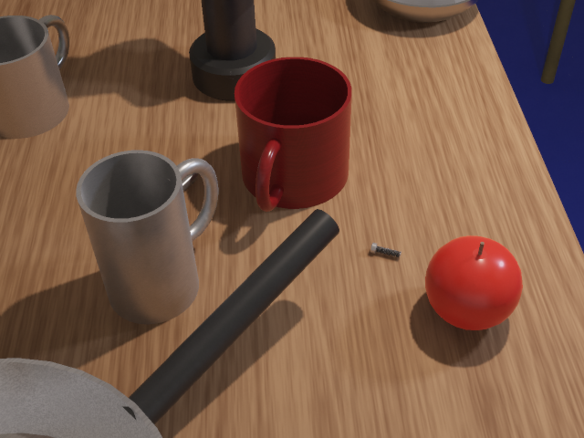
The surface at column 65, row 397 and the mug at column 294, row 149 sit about 9 inches from each other.
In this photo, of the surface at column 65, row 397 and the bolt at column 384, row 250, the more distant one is the bolt at column 384, row 250.
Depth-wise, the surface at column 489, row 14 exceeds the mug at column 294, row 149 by 53 inches.
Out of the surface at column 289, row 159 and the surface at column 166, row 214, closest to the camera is the surface at column 166, row 214.
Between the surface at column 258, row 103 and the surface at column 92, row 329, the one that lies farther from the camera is the surface at column 258, row 103.
